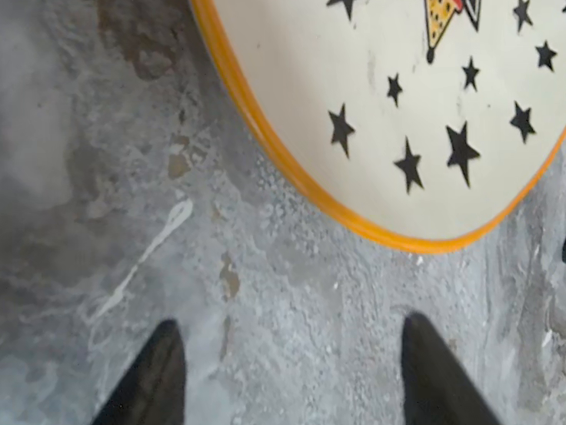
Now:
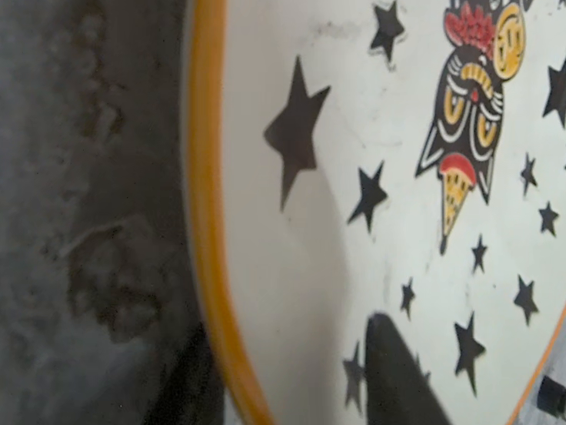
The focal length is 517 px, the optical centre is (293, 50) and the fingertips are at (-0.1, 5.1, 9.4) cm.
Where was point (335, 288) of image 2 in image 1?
[316, 54]
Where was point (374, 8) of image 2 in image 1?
out of view
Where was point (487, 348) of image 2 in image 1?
[482, 154]
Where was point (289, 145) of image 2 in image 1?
out of view
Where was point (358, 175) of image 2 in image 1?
out of view
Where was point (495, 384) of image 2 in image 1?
[490, 184]
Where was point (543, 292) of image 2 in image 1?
[540, 119]
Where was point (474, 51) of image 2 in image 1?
out of view
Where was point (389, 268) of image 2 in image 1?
[373, 57]
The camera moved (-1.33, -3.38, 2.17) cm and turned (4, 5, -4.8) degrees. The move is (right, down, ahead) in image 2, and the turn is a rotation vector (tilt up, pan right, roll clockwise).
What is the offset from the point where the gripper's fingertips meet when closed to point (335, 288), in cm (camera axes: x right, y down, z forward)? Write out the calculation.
Same point in image 1: (316, 54)
Lens distortion: small, but non-square pixels can throw off triangulation
Depth ≈ 10.0 cm
Right of the camera ≈ 0.8 cm
Down from the camera ≈ 4.3 cm
From the fingertips = (right, down, depth) - fingertips = (0.8, 4.3, 10.0) - (-0.1, 5.1, 9.4) = (0.9, -0.8, 0.6) cm
If I closed now, would that point be between the fingertips? maybe
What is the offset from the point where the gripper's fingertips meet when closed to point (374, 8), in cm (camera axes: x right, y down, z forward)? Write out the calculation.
Same point in image 1: out of view, so can't triangulate
Depth ≈ 10.4 cm
Right of the camera = (x - centre x) · depth / focal length = (374 - 293) · 10.4 / 517 = 1.6 cm
Down from the camera = (y - centre y) · depth / focal length = (8 - 50) · 10.4 / 517 = -0.8 cm
From the fingertips = (right, down, depth) - fingertips = (1.6, -0.8, 10.4) - (-0.1, 5.1, 9.4) = (1.7, -5.9, 1.0) cm
If I closed now, would that point be between the fingertips? no
